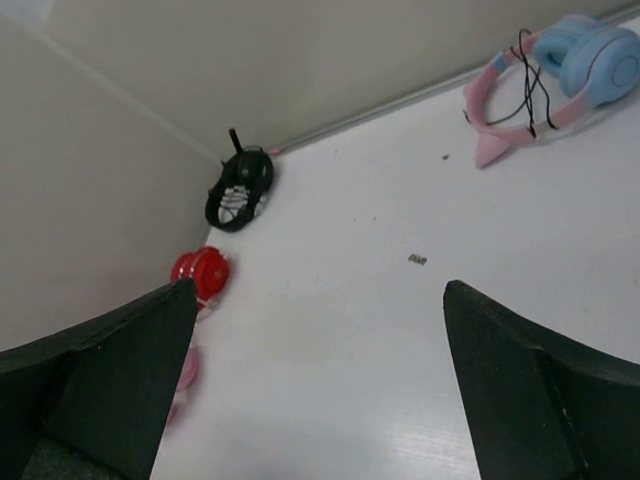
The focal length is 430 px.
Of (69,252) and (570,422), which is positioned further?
(69,252)

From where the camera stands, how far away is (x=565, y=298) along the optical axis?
415mm

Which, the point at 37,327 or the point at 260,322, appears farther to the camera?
the point at 37,327

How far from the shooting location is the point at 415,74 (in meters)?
0.757

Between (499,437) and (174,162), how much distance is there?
1.051 metres

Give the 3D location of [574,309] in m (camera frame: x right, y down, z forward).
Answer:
(0.245, 0.067, 0.405)

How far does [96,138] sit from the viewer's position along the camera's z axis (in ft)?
3.010

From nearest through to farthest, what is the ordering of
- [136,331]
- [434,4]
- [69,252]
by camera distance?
[136,331] < [434,4] < [69,252]

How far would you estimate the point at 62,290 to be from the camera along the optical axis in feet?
2.730

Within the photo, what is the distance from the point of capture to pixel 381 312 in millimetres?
553

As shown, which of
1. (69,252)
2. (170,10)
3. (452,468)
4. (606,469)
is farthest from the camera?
(69,252)

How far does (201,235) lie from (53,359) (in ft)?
3.285

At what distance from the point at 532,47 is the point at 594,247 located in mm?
312

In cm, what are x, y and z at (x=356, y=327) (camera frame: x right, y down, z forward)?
(4.9, 11.5, 56.8)

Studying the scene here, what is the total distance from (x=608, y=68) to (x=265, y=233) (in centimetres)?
57.7

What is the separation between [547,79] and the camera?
0.556 metres

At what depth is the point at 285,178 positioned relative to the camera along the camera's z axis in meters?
0.858

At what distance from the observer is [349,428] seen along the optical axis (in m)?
0.504

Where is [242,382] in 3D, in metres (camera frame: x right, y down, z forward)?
(-0.117, 0.215, 0.658)

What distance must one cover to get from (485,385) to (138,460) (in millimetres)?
89

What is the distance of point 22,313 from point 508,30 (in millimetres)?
945

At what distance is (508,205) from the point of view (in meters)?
0.505

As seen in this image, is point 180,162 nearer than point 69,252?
No
